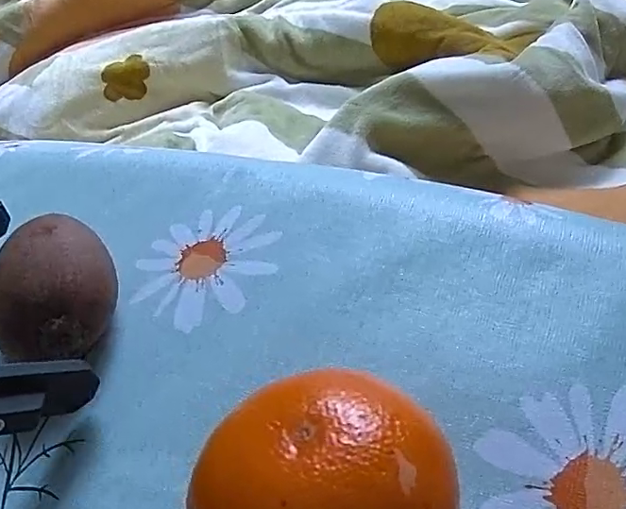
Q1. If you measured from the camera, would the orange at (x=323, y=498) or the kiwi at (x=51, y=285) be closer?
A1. orange

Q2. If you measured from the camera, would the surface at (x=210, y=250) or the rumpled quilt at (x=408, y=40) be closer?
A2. surface at (x=210, y=250)

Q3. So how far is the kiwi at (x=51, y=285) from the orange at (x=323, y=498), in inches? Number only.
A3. 4.6

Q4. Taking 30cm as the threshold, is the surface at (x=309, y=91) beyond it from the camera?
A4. yes

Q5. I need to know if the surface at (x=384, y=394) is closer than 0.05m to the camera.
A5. no

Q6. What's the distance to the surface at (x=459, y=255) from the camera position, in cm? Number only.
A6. 18.2

